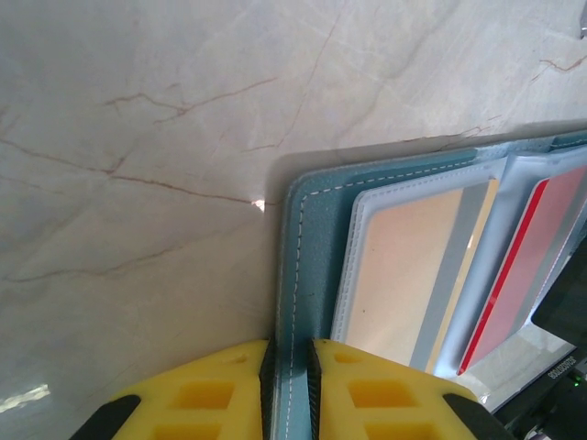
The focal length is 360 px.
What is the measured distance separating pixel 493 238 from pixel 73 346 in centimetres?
11.8

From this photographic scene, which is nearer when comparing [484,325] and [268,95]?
[268,95]

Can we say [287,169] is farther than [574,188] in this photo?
No

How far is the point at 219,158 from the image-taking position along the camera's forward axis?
6.2 cm

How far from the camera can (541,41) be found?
97 mm

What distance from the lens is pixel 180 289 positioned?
0.070 m

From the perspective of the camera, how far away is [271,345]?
8.7cm

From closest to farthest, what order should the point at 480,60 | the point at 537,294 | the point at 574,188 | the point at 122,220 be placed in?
the point at 122,220 < the point at 480,60 < the point at 574,188 < the point at 537,294

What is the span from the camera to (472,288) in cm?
12.3

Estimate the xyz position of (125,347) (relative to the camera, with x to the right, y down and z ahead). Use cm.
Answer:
(-3.1, 2.4, 6.9)

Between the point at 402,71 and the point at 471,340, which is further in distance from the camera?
the point at 471,340

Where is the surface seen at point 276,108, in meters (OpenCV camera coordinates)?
(-0.002, -0.020, 0.064)

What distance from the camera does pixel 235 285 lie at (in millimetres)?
77

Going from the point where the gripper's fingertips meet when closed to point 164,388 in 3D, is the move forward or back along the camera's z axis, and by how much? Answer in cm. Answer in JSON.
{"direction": "back", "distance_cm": 2.8}

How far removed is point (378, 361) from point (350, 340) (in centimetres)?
2.5

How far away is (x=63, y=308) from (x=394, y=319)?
84 mm

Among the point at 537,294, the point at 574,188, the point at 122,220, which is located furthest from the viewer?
the point at 537,294

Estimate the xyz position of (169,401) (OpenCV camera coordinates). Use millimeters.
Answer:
(-21, 31, 62)

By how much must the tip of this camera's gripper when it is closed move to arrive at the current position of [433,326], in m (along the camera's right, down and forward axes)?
(0.049, 0.001, 0.029)

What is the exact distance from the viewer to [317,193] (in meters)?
0.072

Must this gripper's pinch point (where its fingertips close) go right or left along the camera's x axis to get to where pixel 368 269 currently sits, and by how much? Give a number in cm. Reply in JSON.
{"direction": "right", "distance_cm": 1.9}

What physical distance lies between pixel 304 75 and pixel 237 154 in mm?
18

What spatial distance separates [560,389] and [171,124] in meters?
0.401

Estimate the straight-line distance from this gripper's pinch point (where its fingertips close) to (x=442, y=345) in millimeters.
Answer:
71

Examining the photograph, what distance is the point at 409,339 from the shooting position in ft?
0.385

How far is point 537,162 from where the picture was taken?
10.5 centimetres
